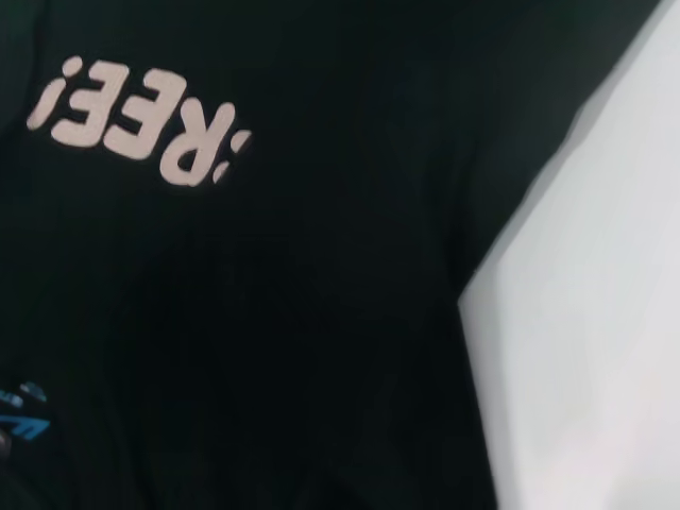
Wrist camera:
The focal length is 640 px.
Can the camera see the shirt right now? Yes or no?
Yes
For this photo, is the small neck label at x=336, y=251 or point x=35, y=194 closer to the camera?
I can't tell, because I don't see any small neck label.
